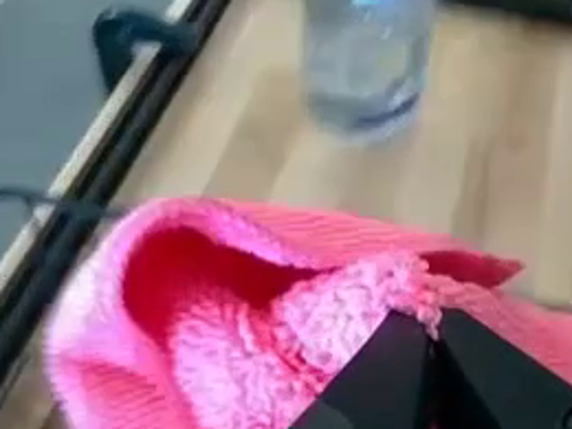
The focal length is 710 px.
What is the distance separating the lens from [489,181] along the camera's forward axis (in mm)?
472

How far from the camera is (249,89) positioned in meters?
0.535

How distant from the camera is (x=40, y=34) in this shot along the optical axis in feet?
6.500

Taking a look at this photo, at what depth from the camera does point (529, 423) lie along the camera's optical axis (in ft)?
0.220

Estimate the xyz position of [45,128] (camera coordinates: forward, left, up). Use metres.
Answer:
(1.760, 0.564, 0.203)

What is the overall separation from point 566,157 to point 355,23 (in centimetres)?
18.4

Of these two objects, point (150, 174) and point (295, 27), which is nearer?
point (150, 174)

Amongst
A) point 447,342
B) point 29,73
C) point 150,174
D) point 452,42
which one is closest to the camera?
point 447,342

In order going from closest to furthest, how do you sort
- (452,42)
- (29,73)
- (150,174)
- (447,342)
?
(447,342), (150,174), (452,42), (29,73)

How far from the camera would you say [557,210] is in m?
0.456

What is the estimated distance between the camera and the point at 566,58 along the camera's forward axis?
558mm

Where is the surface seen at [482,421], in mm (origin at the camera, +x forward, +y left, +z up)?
(73, -21, -22)

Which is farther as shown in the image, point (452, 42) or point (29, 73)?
point (29, 73)

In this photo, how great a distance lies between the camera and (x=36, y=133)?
1750 millimetres

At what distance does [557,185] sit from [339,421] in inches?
17.33

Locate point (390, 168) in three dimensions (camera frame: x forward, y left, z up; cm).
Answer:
(48.3, -7.2, 3.1)

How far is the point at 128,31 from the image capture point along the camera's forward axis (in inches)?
21.30

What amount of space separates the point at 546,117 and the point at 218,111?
240 mm

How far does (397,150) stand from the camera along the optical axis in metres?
0.492

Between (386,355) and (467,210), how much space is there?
0.388m

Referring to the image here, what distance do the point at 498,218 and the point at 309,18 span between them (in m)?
0.177

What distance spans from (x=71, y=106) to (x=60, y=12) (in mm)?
391

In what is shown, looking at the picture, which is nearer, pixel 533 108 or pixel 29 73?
pixel 533 108
